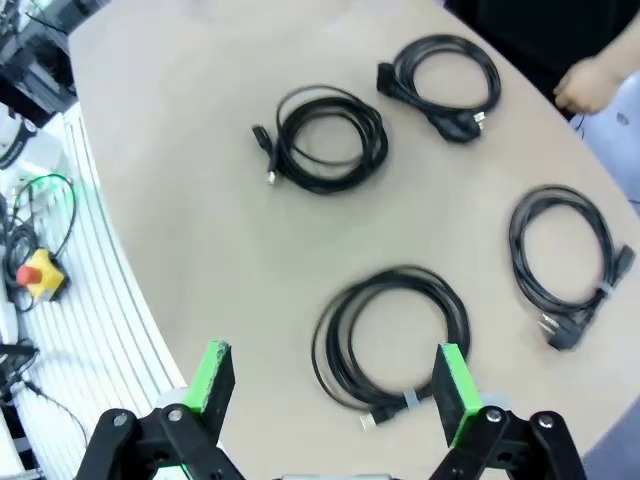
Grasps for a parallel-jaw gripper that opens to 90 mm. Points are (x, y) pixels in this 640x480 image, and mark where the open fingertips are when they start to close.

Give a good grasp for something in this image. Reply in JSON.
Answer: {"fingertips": [[295, 199], [317, 147]]}

